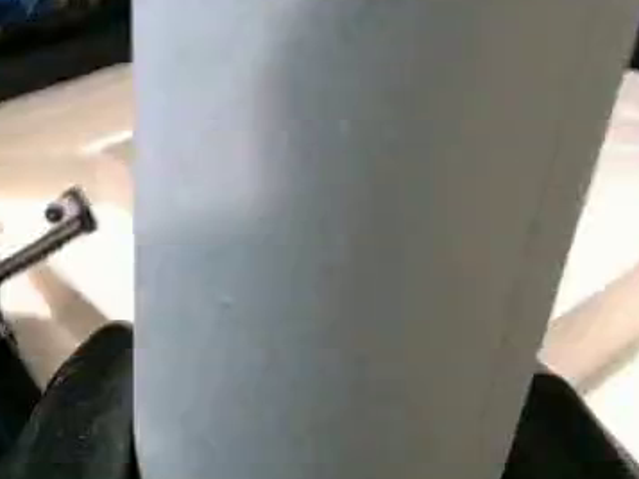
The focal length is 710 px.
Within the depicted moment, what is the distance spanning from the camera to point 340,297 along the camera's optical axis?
0.055 m

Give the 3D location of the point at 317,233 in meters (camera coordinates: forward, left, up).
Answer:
(0.054, 0.000, 0.000)

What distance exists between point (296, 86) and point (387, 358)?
0.022 meters

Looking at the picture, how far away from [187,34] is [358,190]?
1.7cm

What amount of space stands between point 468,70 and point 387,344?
2.1 centimetres

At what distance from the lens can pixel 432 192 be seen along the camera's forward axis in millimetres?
53

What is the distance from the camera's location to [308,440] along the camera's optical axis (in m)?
0.061

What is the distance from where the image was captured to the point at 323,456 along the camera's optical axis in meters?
0.061

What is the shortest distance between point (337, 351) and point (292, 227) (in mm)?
11

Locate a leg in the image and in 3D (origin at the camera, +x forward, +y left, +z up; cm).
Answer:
(374,272), at (5.4, -0.4, -0.3)

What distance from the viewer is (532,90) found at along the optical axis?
0.052 metres

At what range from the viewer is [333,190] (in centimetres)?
5.3

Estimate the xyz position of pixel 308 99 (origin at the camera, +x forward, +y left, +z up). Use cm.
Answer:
(5.1, 0.1, 1.0)

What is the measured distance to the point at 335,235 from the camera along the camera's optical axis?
5.4cm

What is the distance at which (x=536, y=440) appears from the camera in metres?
0.074
